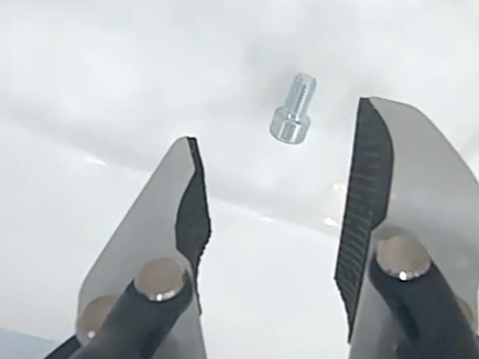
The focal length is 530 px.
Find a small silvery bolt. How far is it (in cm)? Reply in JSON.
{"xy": [291, 120], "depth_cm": 18.2}
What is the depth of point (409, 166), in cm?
10.0
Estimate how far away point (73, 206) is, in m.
0.214
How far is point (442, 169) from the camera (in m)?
0.100
